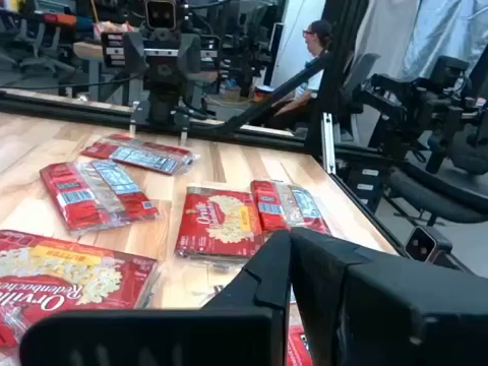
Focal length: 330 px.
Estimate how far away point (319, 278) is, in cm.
7.4
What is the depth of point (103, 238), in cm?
36.3
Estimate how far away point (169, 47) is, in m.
0.54
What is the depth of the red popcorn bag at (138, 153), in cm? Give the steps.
True size ≈ 17.6 cm
Edges: (94, 143), (191, 165)
Apparent size = √((191 - 94)² + (165 - 143)²) = 99 px
Distance from the camera = focal length × true size / apparent size = 330 × 17.6 / 99 = 58.7 cm
